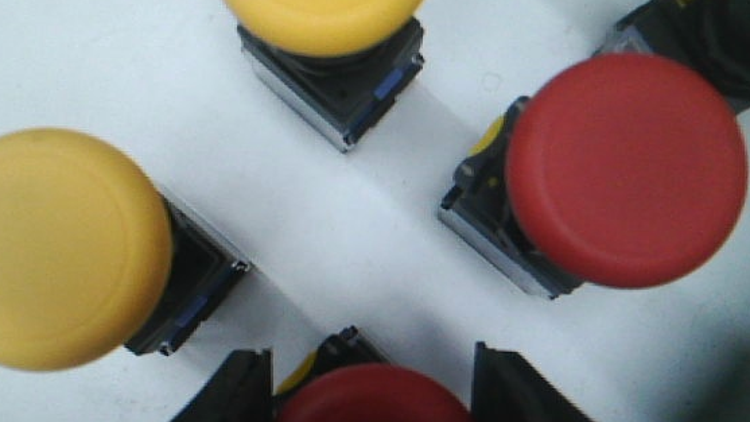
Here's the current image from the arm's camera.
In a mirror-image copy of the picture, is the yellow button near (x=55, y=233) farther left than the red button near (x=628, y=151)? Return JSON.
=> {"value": "no"}
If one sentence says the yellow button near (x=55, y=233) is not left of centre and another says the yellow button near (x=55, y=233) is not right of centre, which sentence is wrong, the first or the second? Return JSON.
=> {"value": "the first"}
